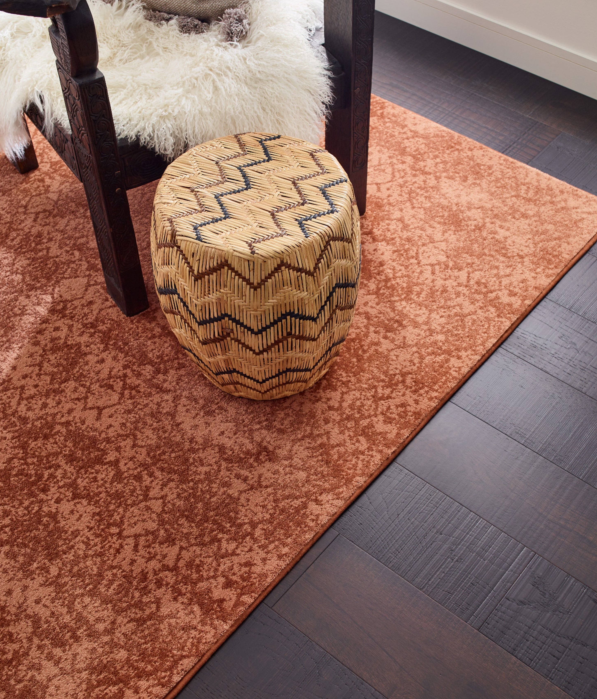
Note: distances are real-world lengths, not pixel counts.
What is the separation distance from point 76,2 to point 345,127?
2.26ft

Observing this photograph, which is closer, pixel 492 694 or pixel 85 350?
pixel 492 694

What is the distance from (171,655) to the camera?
110 cm

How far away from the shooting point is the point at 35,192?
75.1 inches

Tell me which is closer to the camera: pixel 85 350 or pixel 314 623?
pixel 314 623

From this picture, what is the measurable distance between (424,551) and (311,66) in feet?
3.12

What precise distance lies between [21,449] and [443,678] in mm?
855

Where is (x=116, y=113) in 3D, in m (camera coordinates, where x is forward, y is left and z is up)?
(1.36, 0.34, 0.44)

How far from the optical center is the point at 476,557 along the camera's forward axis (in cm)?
121

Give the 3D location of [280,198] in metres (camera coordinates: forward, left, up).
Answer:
(1.22, 0.03, 0.25)

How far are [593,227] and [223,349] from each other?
1024 millimetres

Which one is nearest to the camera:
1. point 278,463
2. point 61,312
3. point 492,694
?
point 492,694

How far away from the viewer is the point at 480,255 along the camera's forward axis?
169 cm

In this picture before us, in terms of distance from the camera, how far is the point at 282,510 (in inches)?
49.8

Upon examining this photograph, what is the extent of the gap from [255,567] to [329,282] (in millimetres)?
490

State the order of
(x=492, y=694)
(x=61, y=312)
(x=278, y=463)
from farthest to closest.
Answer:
(x=61, y=312)
(x=278, y=463)
(x=492, y=694)

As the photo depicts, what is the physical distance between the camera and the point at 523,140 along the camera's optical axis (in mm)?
2023

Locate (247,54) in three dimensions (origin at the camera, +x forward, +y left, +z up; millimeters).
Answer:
(1442, 102, 585)

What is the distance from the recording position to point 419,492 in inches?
50.7

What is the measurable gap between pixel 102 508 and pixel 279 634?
388mm

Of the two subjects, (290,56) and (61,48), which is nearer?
(61,48)

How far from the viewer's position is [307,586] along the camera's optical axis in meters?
1.18

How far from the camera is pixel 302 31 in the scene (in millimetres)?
1506
